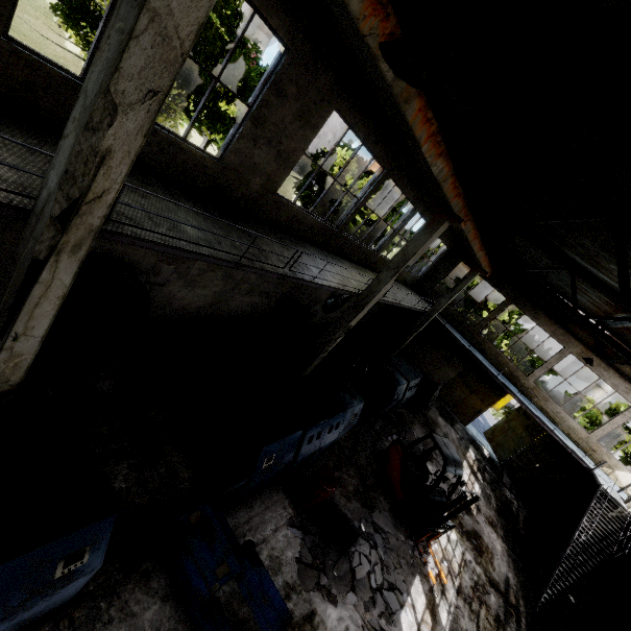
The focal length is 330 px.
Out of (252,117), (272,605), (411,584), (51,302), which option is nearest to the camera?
(51,302)

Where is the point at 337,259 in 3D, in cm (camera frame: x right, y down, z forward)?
(88, -225, 1339)

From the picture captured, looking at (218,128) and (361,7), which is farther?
(218,128)

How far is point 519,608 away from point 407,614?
6160 millimetres

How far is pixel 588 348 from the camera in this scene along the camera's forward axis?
18241 millimetres

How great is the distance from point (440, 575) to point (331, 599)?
466 centimetres

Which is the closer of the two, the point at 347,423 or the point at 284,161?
the point at 284,161

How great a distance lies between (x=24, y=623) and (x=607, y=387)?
76.2m

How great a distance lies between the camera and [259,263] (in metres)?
7.15

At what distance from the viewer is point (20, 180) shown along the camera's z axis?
3.93 meters

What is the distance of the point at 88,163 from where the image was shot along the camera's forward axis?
3.28m

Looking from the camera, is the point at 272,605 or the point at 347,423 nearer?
the point at 272,605

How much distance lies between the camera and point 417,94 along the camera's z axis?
533 centimetres

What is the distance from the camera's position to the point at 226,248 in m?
6.57

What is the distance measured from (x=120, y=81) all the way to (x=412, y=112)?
14.6ft

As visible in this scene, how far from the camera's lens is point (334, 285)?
9.96 metres

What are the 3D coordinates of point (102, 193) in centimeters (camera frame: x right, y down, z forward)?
(-225, -129, 353)

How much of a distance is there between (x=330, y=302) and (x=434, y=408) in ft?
32.4

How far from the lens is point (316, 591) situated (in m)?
6.98

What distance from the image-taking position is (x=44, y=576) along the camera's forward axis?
11.9ft

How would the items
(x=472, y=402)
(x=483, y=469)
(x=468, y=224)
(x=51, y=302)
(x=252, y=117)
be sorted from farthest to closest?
(x=472, y=402) > (x=483, y=469) > (x=468, y=224) > (x=252, y=117) > (x=51, y=302)

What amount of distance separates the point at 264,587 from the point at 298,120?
9.12 meters

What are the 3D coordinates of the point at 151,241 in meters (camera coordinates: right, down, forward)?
(-2.42, -1.09, 4.92)
